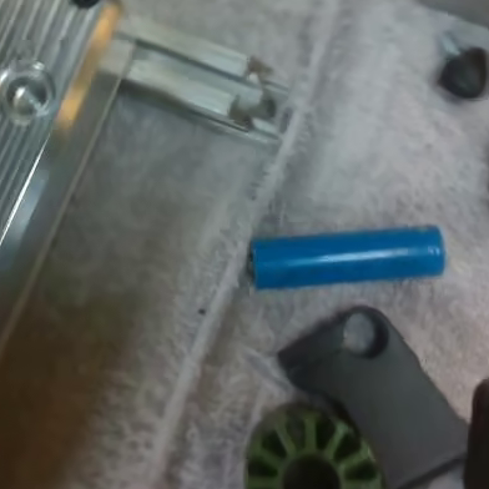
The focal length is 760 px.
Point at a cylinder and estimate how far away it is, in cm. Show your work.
Pixel: (356, 256)
Opposite edges: (251, 265), (445, 249)
Span in pixels = √((445 - 251)² + (265 - 249)²) = 195 px
True span ≈ 6.4 cm
Distance = focal length × true span / span in pixels = 760 × 6.4 / 195 = 24.9 cm
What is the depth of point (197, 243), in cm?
26.8
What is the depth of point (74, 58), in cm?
22.5
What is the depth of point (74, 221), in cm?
27.2
